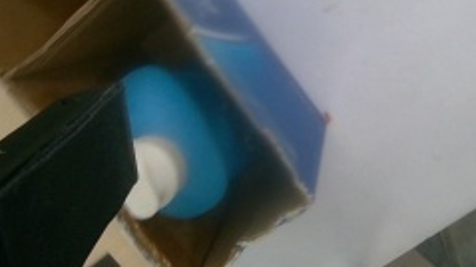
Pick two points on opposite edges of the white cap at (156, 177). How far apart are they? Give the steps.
Actual size ≈ 3.4 cm
Edge pixels: (151, 216), (162, 139)
Size in the image = √((162 - 151)² + (216 - 139)²) = 78 px
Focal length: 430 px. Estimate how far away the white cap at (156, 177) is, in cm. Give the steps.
Depth = focal length · actual size / size in the image = 430 · 3.4 / 78 = 18.7 cm
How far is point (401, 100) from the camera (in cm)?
37.2
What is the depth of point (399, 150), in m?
0.380
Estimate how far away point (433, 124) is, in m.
0.373
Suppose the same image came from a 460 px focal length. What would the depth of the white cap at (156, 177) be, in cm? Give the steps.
Depth = focal length · actual size / size in the image = 460 · 3.4 / 78 = 20.1 cm
